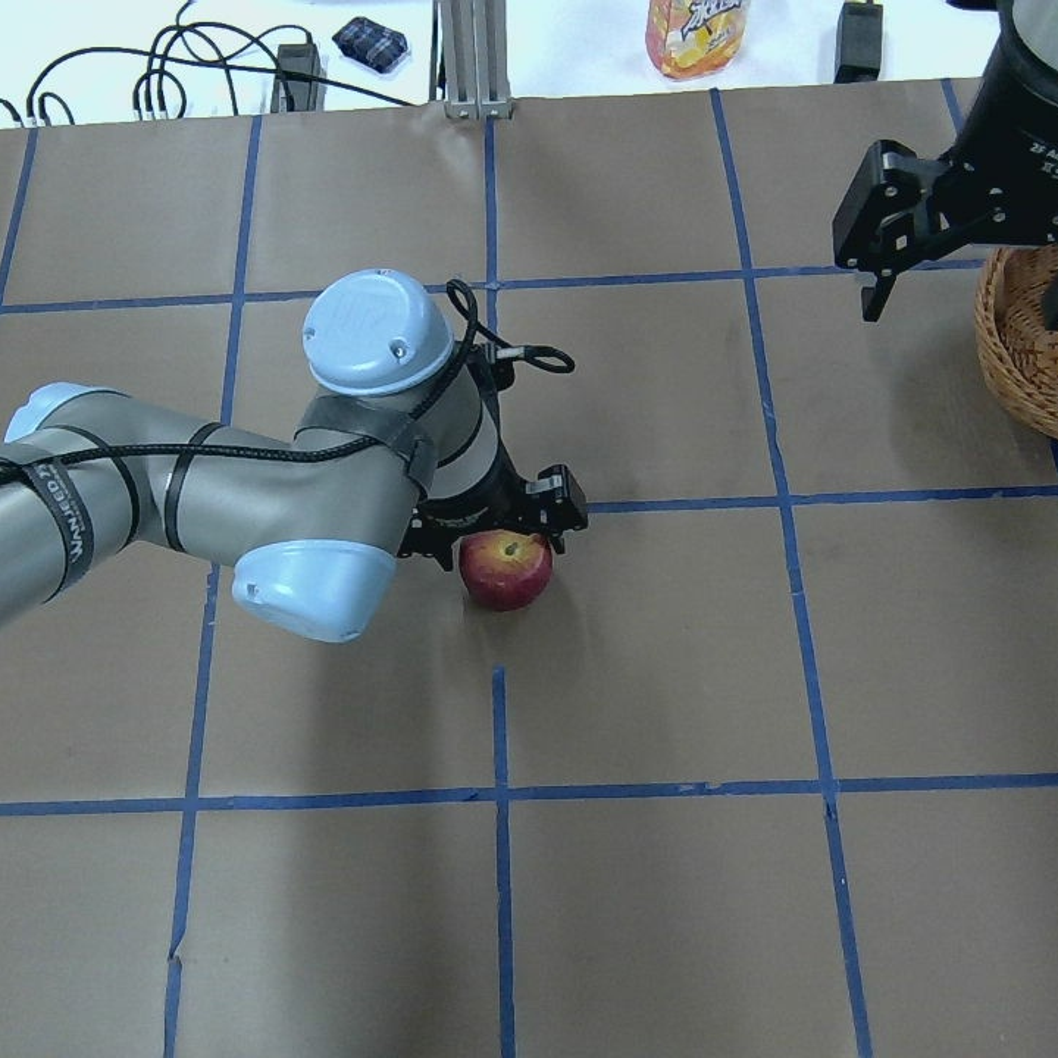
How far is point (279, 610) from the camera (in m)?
0.526
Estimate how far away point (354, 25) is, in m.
1.227
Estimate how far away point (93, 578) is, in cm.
87.7
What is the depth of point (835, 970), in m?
0.722
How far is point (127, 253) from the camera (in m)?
1.027
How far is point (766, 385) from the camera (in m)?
0.919
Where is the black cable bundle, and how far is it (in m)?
(285, 53), 1.209 m
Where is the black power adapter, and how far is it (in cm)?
(300, 78), 118.4 cm
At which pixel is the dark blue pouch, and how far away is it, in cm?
(379, 47), 120.4 cm
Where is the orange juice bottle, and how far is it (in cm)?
(686, 40), 113.8 cm
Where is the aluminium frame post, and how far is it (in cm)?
(473, 33), 97.2 cm
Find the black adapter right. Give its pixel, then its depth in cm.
(858, 28), 116.7 cm
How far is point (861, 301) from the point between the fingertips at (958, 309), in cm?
5.4
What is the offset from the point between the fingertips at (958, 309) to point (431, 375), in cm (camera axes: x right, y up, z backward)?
-28.1, -3.5, -0.2
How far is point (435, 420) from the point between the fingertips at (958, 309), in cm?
28.6
